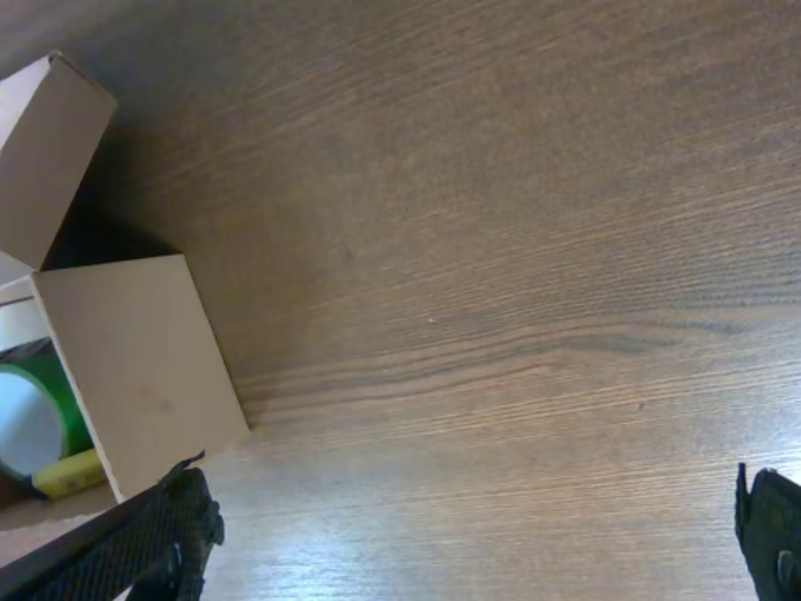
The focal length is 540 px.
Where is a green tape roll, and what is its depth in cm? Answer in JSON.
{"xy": [27, 416], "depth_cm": 36.9}
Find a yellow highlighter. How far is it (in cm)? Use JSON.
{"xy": [72, 474], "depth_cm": 35.5}
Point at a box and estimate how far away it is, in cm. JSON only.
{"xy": [115, 311], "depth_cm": 31.2}
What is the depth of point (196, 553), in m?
0.088
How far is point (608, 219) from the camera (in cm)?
29.0
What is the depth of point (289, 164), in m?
0.336
